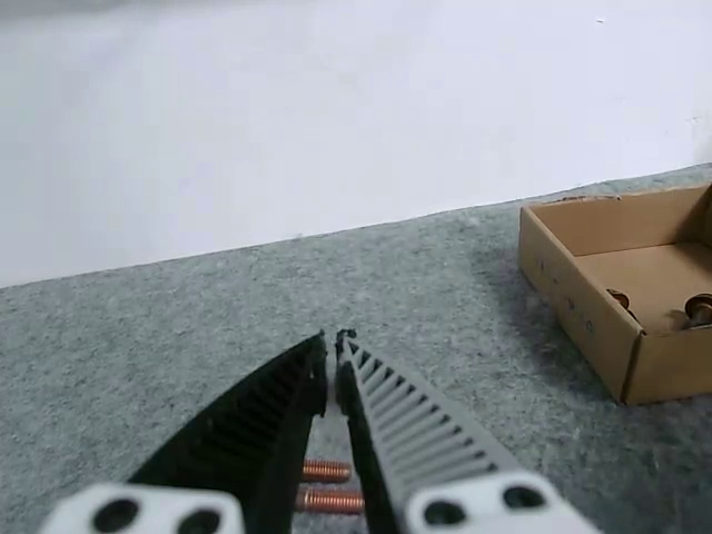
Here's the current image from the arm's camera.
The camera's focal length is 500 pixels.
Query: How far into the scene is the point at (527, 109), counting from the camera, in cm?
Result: It's roughly 47.1 centimetres from the lens.
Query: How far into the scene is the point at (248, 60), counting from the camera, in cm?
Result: It's roughly 41.7 centimetres from the lens.
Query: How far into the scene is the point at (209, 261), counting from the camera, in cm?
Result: It's roughly 46.8 centimetres from the lens.
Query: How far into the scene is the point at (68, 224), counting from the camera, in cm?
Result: It's roughly 45.5 centimetres from the lens.
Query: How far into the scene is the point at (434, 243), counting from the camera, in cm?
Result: It's roughly 45.1 centimetres from the lens.
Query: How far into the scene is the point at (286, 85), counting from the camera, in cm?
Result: It's roughly 43.0 centimetres from the lens.
